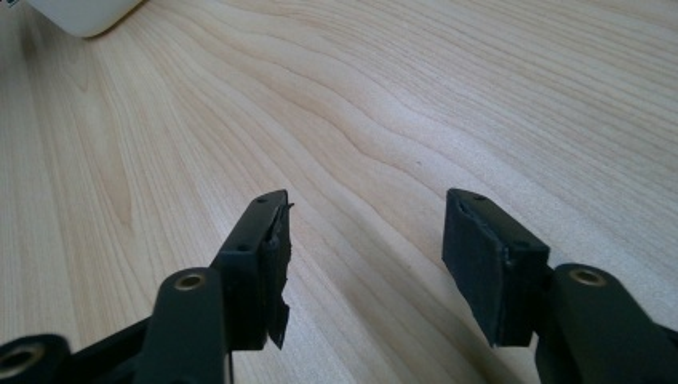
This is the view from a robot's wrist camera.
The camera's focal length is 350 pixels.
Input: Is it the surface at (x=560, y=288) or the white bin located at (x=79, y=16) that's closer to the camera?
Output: The nearer one is the surface at (x=560, y=288).
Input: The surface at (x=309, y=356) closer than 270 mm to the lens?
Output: Yep.
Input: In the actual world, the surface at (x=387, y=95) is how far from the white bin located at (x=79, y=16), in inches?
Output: Around 10.2 in.
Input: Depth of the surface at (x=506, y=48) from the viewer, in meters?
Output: Around 0.146 m.
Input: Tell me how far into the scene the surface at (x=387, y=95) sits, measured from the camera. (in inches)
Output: Around 6.1 in.
